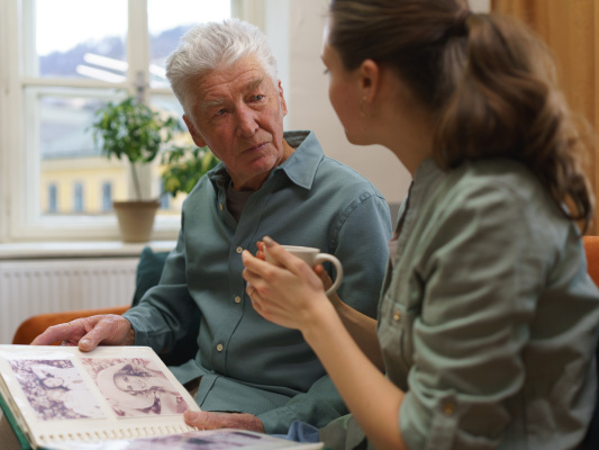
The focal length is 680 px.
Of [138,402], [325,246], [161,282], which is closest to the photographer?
[138,402]

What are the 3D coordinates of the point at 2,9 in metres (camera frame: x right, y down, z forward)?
(-1.26, -0.91, 2.85)

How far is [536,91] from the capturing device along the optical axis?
2.49 ft

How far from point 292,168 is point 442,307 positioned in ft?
2.35

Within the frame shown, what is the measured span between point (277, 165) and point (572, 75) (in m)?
1.13

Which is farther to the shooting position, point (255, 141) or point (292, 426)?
point (255, 141)

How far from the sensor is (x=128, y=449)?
2.74ft

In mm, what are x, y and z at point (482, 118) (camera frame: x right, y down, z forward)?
(204, -118, 755)

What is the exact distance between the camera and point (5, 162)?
288 cm

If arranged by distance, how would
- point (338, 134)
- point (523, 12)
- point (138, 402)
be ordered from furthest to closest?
point (338, 134) → point (523, 12) → point (138, 402)

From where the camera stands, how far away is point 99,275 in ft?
8.87

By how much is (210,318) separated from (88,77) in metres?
1.97

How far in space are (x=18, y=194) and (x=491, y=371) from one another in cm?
264

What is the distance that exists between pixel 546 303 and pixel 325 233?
601mm

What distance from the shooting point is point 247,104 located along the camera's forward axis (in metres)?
1.42

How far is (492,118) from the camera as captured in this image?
754mm

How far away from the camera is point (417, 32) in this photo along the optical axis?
0.82 m

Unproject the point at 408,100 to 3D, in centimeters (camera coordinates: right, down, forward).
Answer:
(14, -16, 86)

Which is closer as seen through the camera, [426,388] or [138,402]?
[426,388]

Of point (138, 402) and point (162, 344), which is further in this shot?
point (162, 344)

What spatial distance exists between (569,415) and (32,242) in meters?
2.60

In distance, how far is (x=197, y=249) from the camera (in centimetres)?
150

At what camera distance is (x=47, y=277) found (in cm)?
266
